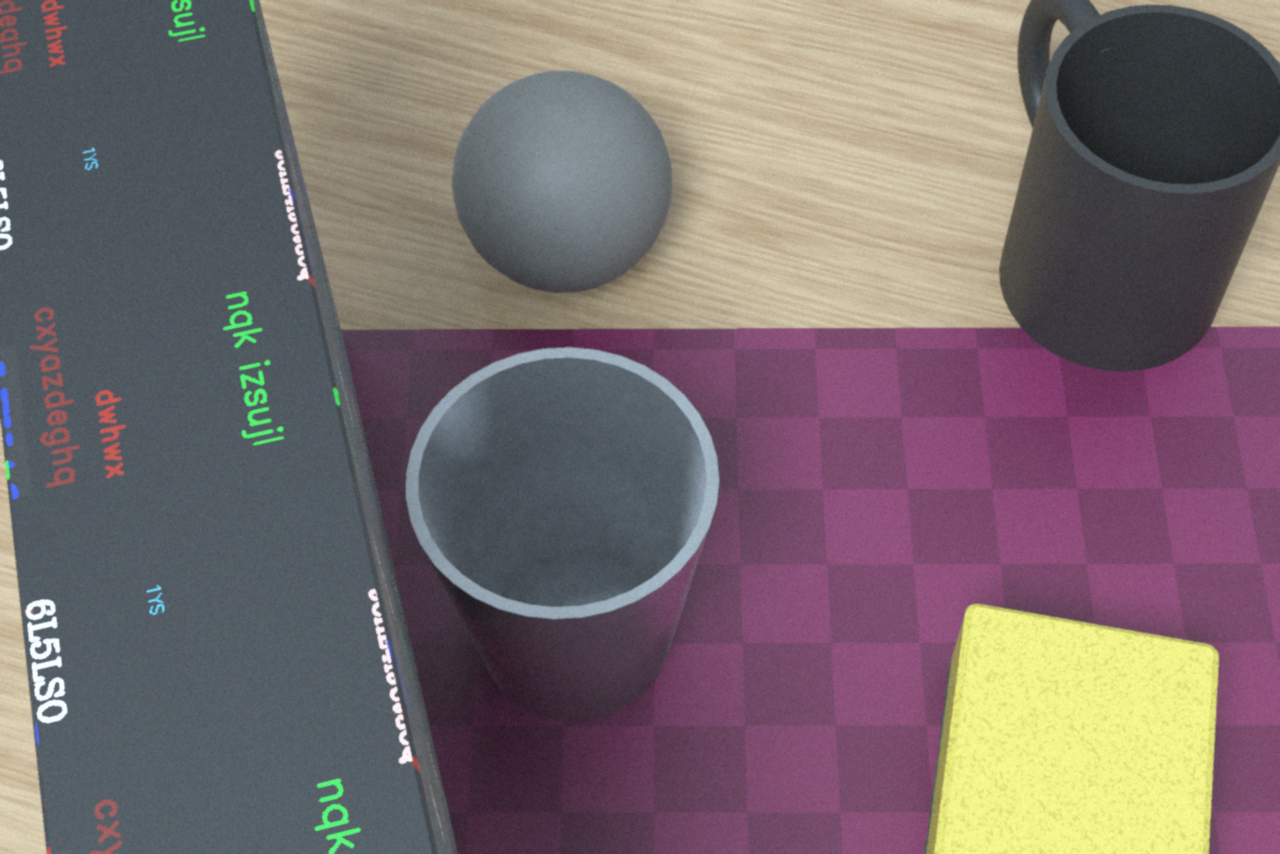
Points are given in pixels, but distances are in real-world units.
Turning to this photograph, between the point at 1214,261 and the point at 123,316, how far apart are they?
0.325m

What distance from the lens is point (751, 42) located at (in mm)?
662

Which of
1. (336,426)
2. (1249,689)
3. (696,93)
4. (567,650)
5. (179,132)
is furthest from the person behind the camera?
(696,93)

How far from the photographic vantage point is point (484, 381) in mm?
485

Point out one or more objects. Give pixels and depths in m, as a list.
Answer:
- mug (1109, 228): 0.534 m
- cup (565, 522): 0.541 m

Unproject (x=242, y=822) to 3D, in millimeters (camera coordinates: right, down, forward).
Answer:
(-61, 60, 297)

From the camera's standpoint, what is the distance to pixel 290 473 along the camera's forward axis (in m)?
0.329

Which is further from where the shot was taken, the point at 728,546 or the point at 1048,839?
the point at 728,546

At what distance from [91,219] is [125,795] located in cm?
11.4

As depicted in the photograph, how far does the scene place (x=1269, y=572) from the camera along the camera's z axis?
0.552 meters

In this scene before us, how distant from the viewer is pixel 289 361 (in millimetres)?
341

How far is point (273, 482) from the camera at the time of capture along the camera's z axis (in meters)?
0.329

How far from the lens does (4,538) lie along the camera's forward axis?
0.563 metres

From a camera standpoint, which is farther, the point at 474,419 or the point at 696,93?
the point at 696,93

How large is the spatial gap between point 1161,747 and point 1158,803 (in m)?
0.015

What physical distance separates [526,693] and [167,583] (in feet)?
0.677

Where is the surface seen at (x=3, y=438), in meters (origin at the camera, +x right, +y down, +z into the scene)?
(-0.110, 0.002, 0.334)

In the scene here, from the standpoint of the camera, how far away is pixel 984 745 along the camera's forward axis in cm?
48.6
